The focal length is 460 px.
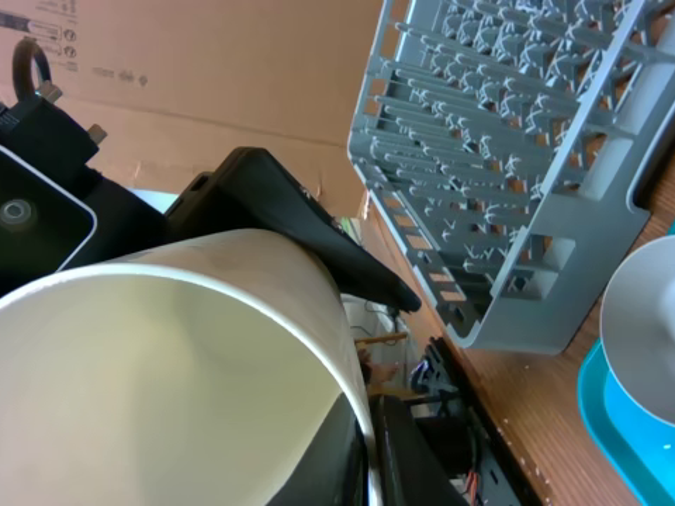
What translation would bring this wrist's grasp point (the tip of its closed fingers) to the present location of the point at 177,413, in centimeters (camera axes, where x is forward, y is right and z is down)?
(3.2, -4.9, 0.9)

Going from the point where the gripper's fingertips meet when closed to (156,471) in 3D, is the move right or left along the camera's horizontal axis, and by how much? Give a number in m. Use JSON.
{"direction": "left", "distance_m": 0.051}

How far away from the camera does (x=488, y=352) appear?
52.4 centimetres

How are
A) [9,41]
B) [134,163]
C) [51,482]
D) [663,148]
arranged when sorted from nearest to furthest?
[51,482] → [663,148] → [9,41] → [134,163]

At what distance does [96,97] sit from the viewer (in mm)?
773

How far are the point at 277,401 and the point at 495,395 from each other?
437mm

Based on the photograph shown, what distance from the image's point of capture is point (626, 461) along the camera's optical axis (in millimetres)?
336

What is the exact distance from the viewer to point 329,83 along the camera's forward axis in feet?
2.692

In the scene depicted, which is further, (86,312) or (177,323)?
(177,323)

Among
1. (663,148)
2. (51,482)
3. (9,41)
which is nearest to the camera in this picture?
(51,482)

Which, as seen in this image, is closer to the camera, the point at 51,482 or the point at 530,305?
the point at 51,482

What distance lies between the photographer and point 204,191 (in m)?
0.160

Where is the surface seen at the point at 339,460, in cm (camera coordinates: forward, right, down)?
(6.6, 0.0, 3.0)

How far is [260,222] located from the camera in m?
0.163

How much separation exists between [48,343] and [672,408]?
13.44 inches

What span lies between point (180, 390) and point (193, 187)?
7.5cm

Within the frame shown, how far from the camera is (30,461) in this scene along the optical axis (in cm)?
9.7

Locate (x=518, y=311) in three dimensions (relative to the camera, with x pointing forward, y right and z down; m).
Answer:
(0.377, 0.153, 0.049)

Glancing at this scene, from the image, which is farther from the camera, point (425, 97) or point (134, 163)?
point (134, 163)

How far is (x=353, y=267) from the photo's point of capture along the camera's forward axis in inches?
6.15

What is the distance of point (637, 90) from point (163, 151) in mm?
758

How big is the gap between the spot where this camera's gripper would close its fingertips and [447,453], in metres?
0.446

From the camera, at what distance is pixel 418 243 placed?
60.0 cm

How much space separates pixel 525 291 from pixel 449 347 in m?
0.251

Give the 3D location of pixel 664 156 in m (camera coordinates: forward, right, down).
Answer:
(0.333, 0.253, -0.074)

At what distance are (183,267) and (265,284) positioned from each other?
15 millimetres

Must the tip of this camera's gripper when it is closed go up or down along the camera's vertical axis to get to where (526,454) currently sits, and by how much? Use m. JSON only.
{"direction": "down", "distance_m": 0.171}
